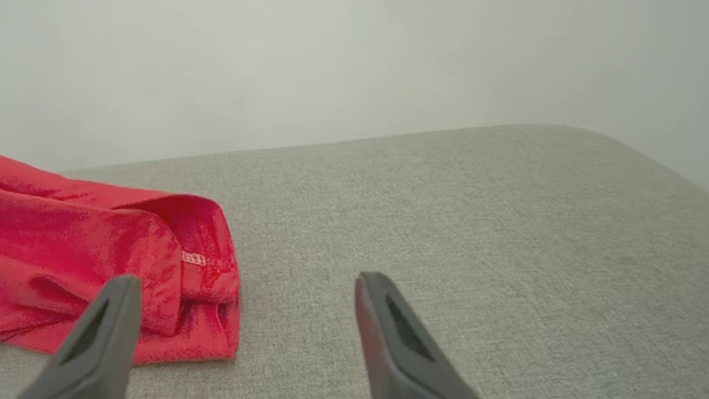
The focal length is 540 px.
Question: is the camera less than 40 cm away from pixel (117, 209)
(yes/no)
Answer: yes

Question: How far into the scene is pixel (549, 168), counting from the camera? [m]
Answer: 0.426 m

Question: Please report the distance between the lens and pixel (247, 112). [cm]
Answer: 63.0 cm

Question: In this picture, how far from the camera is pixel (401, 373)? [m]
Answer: 0.085 m

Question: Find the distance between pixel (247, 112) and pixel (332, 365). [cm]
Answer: 45.4 cm

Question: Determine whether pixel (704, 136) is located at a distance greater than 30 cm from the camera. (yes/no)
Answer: yes

